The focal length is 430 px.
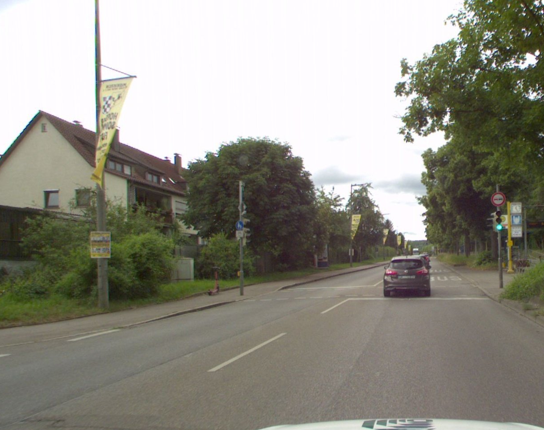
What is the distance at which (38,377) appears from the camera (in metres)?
7.03

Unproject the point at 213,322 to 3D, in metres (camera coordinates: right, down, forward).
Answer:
(-1.35, 2.75, 11.72)

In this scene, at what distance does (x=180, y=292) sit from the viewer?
65.7ft

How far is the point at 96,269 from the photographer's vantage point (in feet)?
55.3

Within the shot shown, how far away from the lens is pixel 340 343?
7545 mm

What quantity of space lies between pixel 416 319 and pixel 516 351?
386 centimetres

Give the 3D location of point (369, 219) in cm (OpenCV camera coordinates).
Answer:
(1662, 65, 7147)

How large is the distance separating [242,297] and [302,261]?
21861 millimetres

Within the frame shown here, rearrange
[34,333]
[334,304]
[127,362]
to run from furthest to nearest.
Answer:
[334,304] > [34,333] > [127,362]

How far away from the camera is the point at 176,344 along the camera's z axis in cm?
885

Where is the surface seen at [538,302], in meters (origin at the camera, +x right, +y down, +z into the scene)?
(6.69, 2.16, 9.54)

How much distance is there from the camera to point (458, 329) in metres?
7.94

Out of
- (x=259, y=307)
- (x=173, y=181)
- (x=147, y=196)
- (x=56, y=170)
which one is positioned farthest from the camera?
(x=173, y=181)

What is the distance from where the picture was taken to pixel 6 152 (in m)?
37.6

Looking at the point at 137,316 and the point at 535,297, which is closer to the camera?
the point at 535,297

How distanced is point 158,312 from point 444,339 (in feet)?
34.2

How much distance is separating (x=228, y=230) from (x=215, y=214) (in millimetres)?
3319

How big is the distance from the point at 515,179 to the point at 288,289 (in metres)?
17.4

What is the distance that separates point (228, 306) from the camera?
16.4 m

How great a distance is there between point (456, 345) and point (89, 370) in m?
5.58

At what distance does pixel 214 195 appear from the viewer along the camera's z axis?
3140cm

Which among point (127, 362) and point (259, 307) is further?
point (259, 307)
